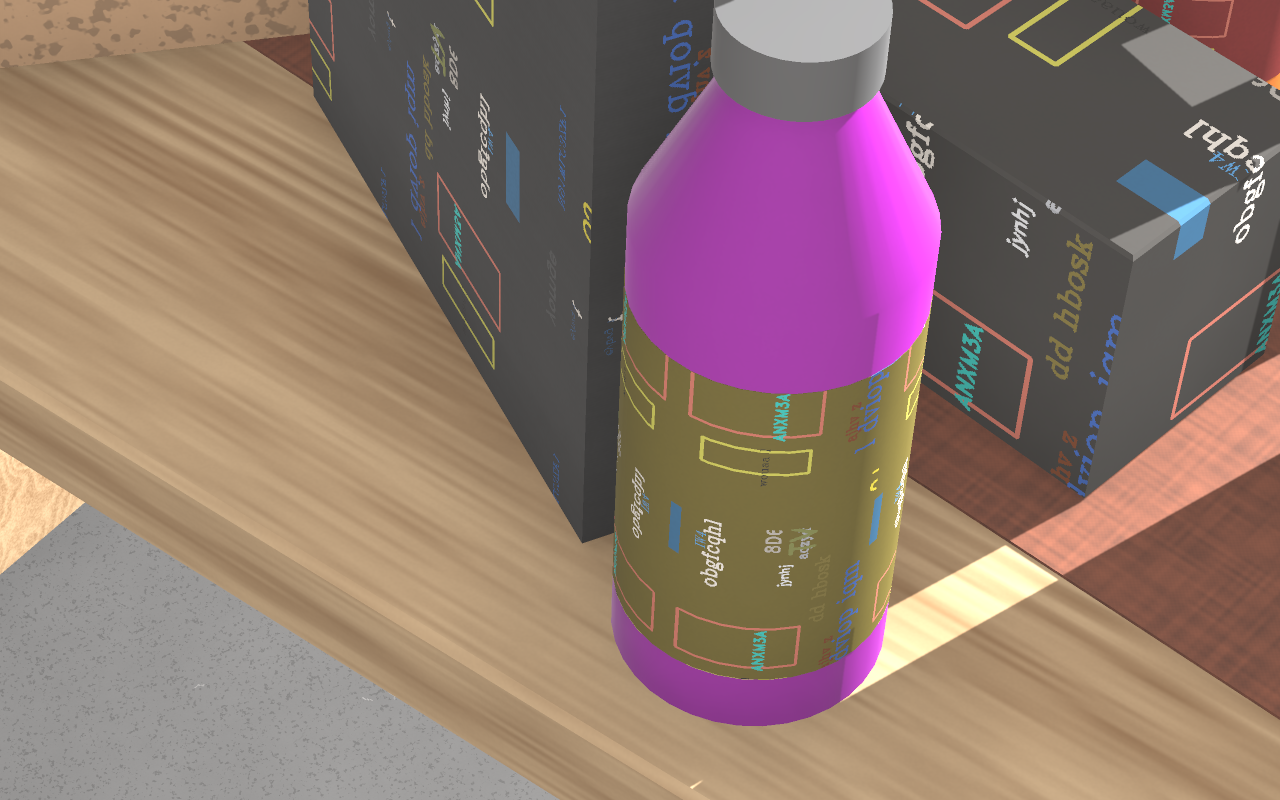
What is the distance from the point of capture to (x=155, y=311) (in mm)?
690

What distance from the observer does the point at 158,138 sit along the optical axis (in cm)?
73.0

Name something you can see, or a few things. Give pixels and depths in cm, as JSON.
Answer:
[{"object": "bottle", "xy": [770, 369], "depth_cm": 54.1}]

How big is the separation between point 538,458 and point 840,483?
106 mm

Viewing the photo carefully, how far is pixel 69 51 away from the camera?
745 mm

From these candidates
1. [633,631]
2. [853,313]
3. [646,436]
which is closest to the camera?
[853,313]

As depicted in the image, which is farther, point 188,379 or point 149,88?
point 149,88

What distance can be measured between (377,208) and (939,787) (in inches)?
7.93

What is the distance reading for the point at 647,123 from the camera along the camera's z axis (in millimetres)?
566

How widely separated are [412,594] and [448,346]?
0.07 metres

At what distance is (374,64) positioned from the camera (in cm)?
68.2

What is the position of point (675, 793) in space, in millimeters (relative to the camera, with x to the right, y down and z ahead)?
(7, 77, 606)

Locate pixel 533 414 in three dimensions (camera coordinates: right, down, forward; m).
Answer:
(-0.022, 0.003, 0.650)

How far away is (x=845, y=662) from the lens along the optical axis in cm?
61.2

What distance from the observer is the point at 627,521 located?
59.7 cm

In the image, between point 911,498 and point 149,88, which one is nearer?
point 911,498

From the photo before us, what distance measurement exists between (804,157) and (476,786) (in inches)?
41.09

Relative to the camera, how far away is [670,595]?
0.59 m
